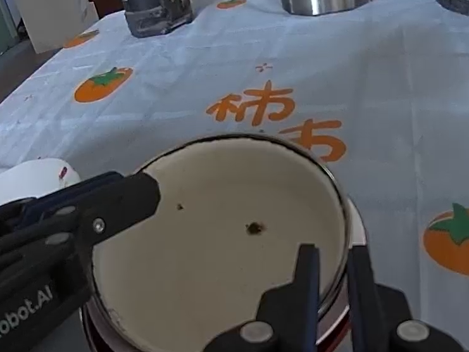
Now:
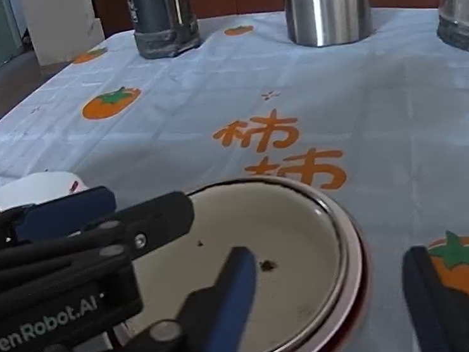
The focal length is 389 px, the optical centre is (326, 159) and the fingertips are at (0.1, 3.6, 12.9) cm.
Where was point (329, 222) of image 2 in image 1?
[328, 182]
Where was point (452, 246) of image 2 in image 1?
[460, 219]
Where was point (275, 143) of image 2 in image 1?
[271, 115]
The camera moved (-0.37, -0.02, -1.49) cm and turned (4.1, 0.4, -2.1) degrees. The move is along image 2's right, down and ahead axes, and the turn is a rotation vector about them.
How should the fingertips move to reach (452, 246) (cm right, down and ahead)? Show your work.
Same point in image 1: (460, 219)
Lens distortion: small
Corrected for the turn = (460, 219) rotated by (-4.1, -0.4, 2.1) degrees = (456, 253)
Shift in y = 253 - 246 = 7 px, too small to triangulate
Depth ≈ 23.5 cm
Right of the camera ≈ 8.1 cm
Down from the camera ≈ 5.6 cm
Offset = (right, down, depth) - fingertips = (8.1, 5.6, 23.5) - (0.1, 3.6, 12.9) = (8.0, 2.0, 10.6) cm
If I closed now, would that point be between the fingertips? no
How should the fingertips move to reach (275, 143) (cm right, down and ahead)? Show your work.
Same point in image 1: (271, 115)
Lens distortion: small
Corrected for the turn = (271, 115) rotated by (-4.1, -0.4, 2.1) degrees = (270, 141)
Shift in x = 270 - 275 = -5 px, too small to triangulate
Depth ≈ 34.7 cm
Right of the camera = (x - centre x) · depth / focal length = (275 - 326) · 34.7 / 389 = -4.5 cm
Down from the camera = (y - centre y) · depth / focal length = (143 - 159) · 34.7 / 389 = -1.4 cm
Offset = (right, down, depth) - fingertips = (-4.5, -1.4, 34.7) - (0.1, 3.6, 12.9) = (-4.6, -5.0, 21.8) cm
If I closed now, would that point be between the fingertips? no
